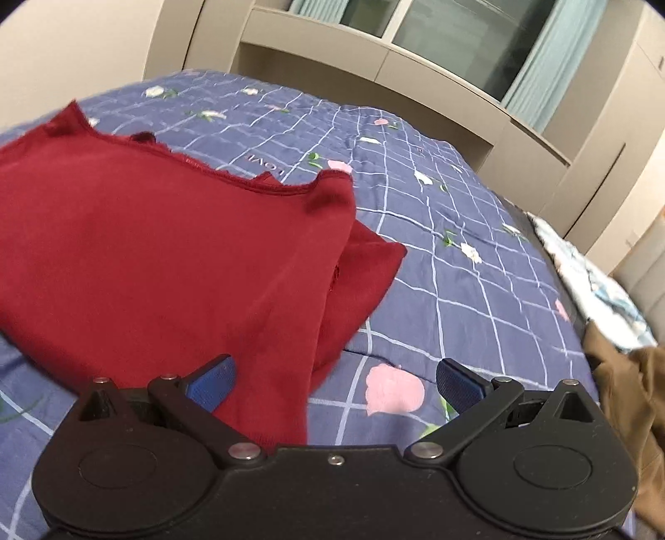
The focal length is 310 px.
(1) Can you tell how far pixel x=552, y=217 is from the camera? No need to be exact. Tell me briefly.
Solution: About 146 cm from the camera.
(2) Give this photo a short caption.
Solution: Gripper facing red fabric on a bed
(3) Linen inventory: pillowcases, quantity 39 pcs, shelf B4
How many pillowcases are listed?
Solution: 39 pcs
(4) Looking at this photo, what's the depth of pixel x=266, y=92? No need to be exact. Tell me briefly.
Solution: It's about 72 cm away.
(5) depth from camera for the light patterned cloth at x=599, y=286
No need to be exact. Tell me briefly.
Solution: 69 cm or so.
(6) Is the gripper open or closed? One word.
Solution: Open
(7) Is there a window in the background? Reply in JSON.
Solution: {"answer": "yes"}
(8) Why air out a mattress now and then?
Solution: Airing it out lets moisture and stale smells escape.
